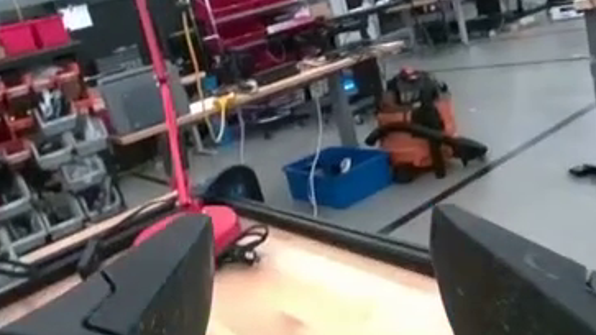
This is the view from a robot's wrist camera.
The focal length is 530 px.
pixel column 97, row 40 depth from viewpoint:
393 cm
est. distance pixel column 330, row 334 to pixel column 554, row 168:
250 cm
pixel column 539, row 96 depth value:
380 cm
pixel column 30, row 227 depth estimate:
210 cm
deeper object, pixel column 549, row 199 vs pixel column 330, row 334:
Pixel column 549, row 199
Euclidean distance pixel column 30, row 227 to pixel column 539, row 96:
334 cm
